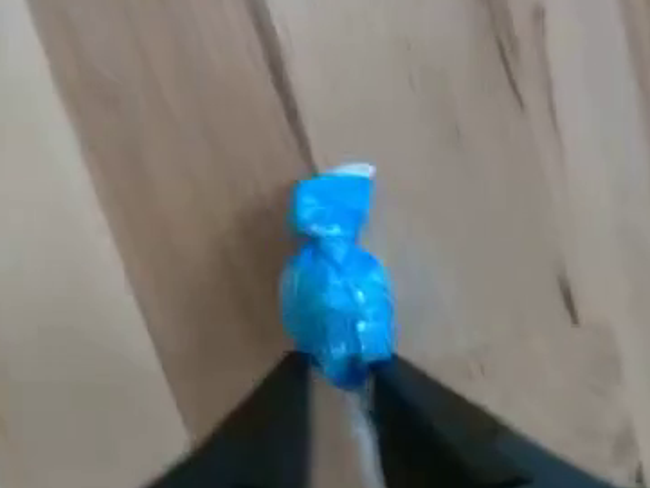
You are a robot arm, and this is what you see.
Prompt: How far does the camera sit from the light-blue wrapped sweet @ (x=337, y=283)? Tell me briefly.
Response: It's 9.8 cm away.

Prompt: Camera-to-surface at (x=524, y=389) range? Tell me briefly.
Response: The camera is 11.1 cm from the surface at (x=524, y=389).

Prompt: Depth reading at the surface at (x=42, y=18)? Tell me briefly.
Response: Maybe 10.8 cm.

